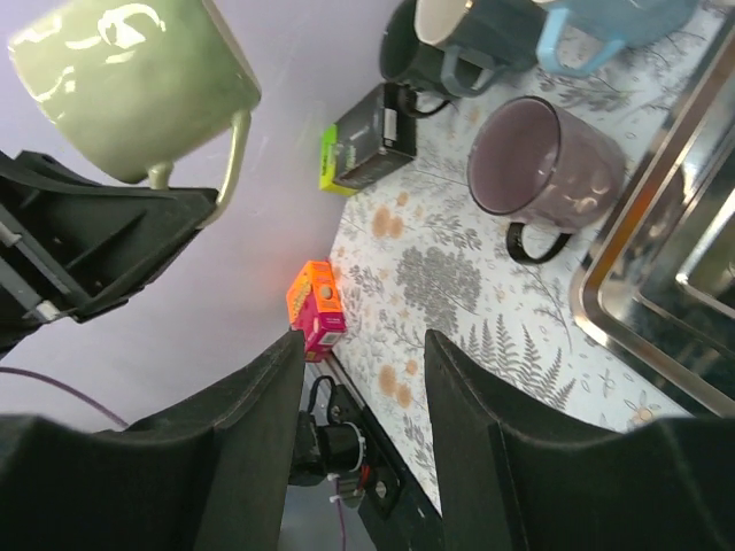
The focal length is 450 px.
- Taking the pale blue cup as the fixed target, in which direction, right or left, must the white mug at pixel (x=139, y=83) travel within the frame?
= right
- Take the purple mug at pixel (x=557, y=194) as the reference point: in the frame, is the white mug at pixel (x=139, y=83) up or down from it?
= up
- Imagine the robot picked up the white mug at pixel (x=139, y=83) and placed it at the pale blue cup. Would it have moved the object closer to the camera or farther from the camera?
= farther
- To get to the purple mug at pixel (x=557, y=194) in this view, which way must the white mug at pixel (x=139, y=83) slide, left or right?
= right
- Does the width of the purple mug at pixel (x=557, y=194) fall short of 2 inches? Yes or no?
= No
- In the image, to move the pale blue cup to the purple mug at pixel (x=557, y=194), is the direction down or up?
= down
